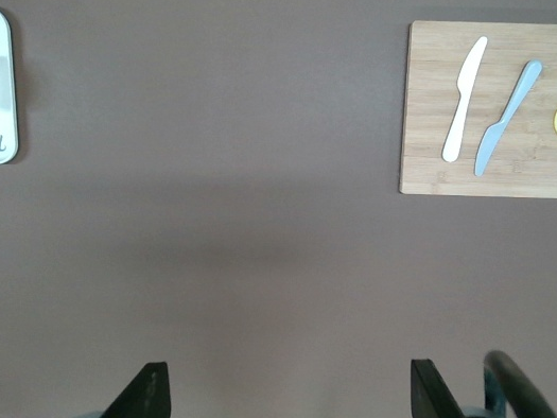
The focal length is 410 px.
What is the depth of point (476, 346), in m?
0.658
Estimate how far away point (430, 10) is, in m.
0.561
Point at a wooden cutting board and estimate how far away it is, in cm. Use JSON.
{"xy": [532, 164], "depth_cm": 59.2}
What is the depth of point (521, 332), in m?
0.652
